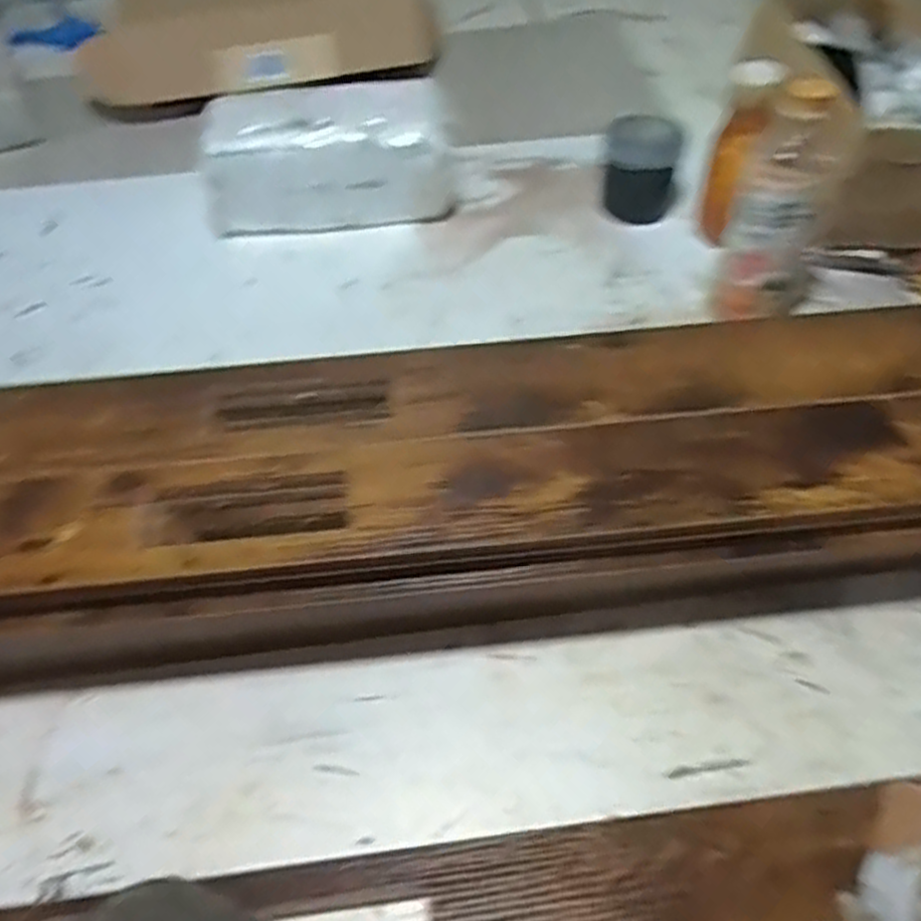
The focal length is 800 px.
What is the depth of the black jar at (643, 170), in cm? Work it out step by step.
Endpoints: (643, 114), (643, 225)
Actual size ≈ 11.3 cm
Size in pixels = 225 - 114 = 111 px
Depth = focal length · actual size / size in pixels = 800 · 11.3 / 111 = 81.4 cm
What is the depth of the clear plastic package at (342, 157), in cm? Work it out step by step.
Endpoints: (201, 170), (450, 147)
Actual size ≈ 25.2 cm
Size in pixels = √((450 - 201)² + (170 - 147)²) = 250 px
Depth = focal length · actual size / size in pixels = 800 · 25.2 / 250 = 80.6 cm
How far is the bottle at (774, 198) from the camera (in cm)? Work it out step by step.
Endpoints: (804, 76), (749, 318)
Actual size ≈ 20.3 cm
Size in pixels = √((804 - 749)² + (318 - 76)²) = 248 px
Depth = focal length · actual size / size in pixels = 800 · 20.3 / 248 = 65.5 cm
